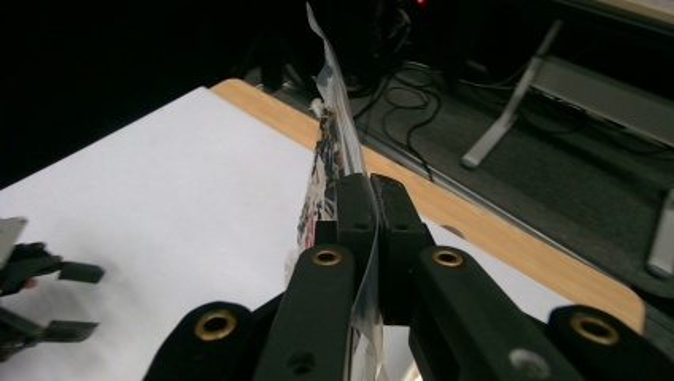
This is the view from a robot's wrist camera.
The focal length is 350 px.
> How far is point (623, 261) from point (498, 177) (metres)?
0.517 metres.
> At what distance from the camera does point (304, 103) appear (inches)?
67.5 inches.
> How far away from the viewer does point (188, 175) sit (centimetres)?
52.7 centimetres.
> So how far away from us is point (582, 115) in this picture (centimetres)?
176.9 centimetres.
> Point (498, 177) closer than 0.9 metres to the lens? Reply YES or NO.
NO.
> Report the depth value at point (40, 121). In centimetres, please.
87.0 centimetres.
